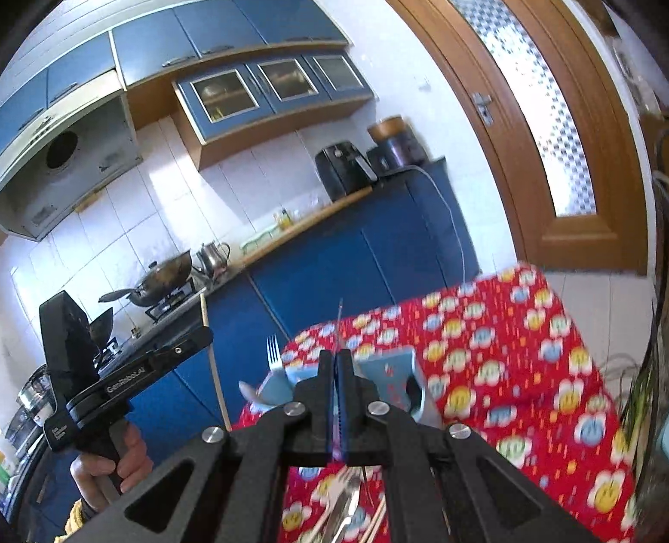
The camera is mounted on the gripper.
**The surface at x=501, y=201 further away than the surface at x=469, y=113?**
Yes

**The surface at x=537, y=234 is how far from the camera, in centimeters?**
111.7 cm

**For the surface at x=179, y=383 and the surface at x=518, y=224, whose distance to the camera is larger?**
The surface at x=518, y=224

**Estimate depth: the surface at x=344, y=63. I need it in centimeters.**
127.4 cm

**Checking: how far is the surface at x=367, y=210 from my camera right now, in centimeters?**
106.0 cm

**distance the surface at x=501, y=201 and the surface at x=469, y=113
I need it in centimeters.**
51.0 cm

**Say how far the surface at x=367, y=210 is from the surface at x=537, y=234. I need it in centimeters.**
96.9 cm

